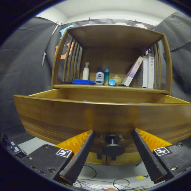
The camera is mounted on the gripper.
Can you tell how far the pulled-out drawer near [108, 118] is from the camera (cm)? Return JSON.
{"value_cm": 13.2}
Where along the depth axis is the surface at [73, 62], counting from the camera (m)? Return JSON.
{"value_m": 0.535}
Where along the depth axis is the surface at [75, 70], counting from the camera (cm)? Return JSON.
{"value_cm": 59.8}
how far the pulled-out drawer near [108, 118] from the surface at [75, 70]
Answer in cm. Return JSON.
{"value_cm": 55.7}
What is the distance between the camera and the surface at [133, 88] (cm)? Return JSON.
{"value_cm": 31.2}
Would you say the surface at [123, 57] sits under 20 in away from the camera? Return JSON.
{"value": false}
